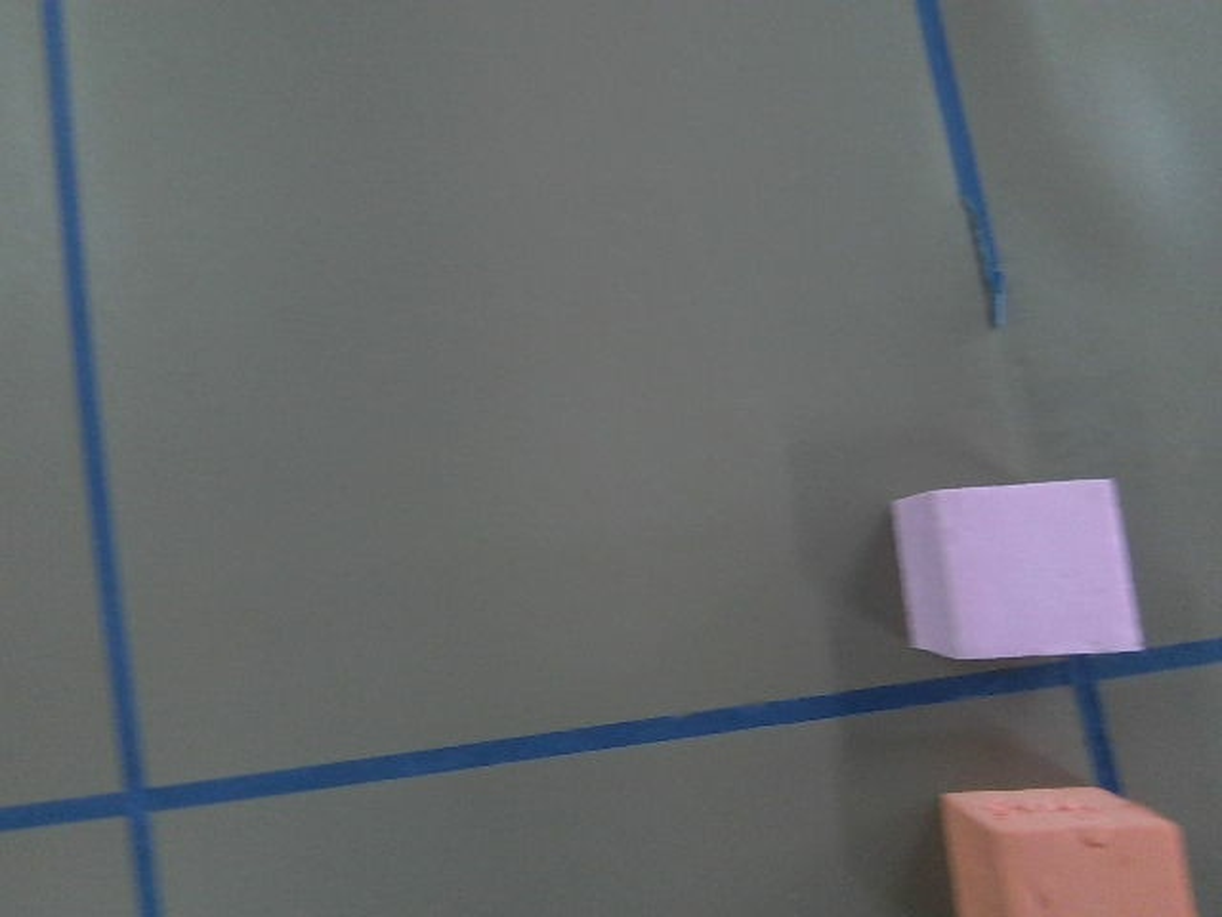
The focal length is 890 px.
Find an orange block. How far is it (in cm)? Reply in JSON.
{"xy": [1079, 851], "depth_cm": 29.2}
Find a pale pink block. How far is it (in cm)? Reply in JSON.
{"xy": [1012, 572], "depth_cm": 30.1}
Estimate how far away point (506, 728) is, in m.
0.35
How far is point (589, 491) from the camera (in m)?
0.36
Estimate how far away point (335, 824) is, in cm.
35.1
